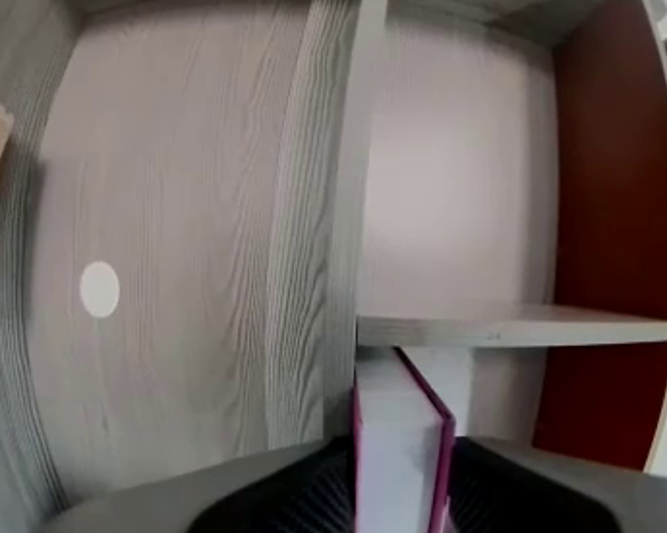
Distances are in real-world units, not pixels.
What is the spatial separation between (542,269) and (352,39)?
0.925 ft

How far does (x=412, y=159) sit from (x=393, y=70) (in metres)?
0.09

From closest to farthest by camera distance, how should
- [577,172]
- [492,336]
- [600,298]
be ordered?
[492,336], [600,298], [577,172]

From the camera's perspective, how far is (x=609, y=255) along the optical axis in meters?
0.17

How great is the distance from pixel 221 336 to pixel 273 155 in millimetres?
155

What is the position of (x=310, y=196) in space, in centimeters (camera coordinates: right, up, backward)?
(-1.9, 5.7, -24.0)

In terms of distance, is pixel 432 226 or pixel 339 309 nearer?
pixel 339 309

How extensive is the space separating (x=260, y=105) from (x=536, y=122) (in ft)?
0.87

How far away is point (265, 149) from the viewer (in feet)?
0.80

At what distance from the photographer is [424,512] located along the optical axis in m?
0.08

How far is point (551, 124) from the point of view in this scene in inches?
9.42

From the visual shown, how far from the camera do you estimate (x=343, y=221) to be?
107 mm

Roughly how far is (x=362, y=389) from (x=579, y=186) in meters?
0.27

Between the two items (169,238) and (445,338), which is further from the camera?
(169,238)

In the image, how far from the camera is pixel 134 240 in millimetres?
247

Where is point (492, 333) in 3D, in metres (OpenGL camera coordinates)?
(0.063, -0.026, -0.103)

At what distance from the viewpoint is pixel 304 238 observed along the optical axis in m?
0.24

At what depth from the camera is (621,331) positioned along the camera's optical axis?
10.2 centimetres

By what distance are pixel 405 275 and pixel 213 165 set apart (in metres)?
0.19

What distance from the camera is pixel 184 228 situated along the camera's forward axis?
24.5 centimetres

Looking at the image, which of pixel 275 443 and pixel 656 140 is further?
pixel 275 443

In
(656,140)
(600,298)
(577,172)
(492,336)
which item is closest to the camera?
(492,336)

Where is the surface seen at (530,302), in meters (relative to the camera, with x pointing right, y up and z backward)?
(0.184, -0.031, -0.233)
